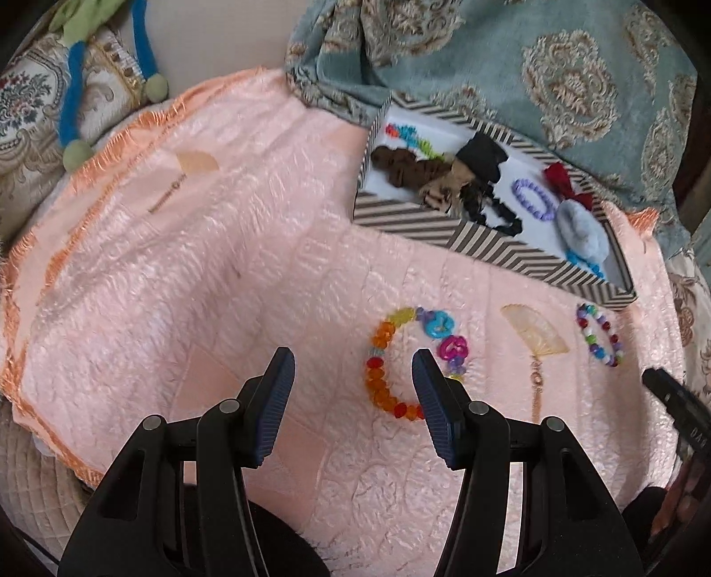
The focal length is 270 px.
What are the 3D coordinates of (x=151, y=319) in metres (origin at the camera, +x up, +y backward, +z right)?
(-0.017, -0.135, -0.122)

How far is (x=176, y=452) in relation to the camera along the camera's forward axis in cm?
6.0

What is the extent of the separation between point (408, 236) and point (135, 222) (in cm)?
24.6

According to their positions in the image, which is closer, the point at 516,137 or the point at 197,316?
the point at 197,316

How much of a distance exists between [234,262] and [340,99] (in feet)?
0.96

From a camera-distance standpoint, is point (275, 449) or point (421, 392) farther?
point (275, 449)

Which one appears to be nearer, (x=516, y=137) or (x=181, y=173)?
(x=181, y=173)

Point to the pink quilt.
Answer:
(222, 266)

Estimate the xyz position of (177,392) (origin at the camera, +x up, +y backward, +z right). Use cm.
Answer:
(-5.9, -12.9, -10.2)

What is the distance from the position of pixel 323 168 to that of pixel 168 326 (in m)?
0.20

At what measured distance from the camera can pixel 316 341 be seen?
0.16 m

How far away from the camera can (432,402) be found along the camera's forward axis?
0.281 feet

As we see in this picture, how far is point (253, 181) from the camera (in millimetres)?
196

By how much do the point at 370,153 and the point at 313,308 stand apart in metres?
0.16

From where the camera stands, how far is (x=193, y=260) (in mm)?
151

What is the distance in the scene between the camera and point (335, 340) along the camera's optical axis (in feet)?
0.52

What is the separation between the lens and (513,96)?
294 mm

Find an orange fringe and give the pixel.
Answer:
(53, 435)

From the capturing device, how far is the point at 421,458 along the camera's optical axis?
12.8 centimetres
